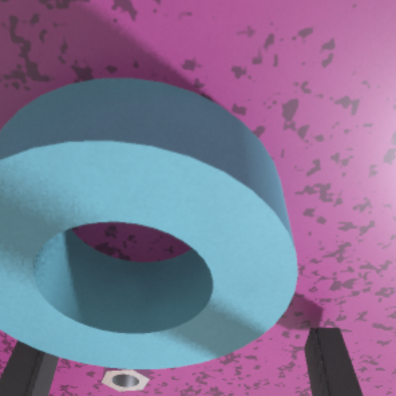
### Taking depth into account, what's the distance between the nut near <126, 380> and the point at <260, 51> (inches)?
About 4.2 inches.

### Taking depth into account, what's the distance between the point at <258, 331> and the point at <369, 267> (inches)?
About 1.4 inches.

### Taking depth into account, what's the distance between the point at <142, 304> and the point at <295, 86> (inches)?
About 2.2 inches.

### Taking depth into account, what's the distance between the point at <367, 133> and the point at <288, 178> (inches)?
About 0.7 inches.

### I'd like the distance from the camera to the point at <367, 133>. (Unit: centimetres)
Somewhere near 7.6 centimetres.

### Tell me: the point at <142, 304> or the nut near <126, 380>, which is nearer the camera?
I'd say the point at <142, 304>.

